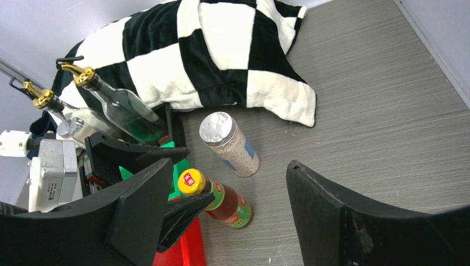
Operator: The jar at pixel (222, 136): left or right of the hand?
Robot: Measured against the claw, the jar at pixel (222, 136) lies left.
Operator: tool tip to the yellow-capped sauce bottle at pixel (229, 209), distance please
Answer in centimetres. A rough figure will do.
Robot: Right now, the yellow-capped sauce bottle at pixel (229, 209) is 22 centimetres from the gripper tips.
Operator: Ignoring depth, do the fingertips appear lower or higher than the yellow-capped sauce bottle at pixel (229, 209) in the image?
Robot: In the image, the fingertips appear higher than the yellow-capped sauce bottle at pixel (229, 209).
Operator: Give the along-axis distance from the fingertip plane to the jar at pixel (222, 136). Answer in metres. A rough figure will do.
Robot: In the gripper's forward direction, the gap from the tips to the jar at pixel (222, 136) measures 0.15 metres.
